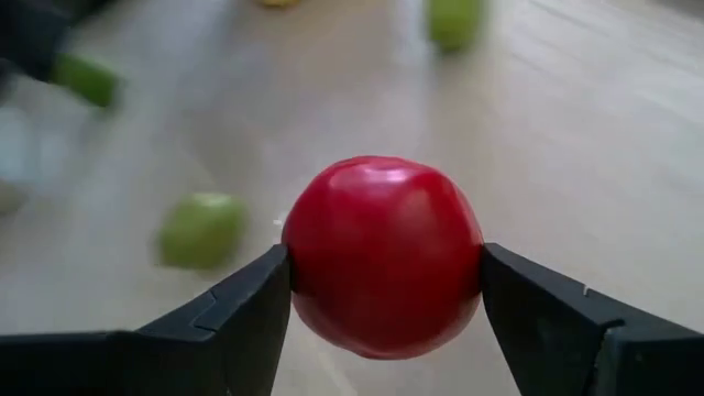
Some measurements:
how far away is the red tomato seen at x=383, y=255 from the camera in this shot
Depth: 9.5 centimetres.
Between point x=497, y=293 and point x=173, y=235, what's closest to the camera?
Point x=497, y=293 is closer to the camera.
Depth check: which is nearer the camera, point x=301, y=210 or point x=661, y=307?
That would be point x=301, y=210.
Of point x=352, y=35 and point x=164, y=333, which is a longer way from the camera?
The farther one is point x=352, y=35.
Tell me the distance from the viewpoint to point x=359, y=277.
Its depth is about 9.5 centimetres.
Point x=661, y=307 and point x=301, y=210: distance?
~18.4 centimetres
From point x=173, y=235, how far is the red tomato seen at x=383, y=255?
I'd say 16.9 centimetres.
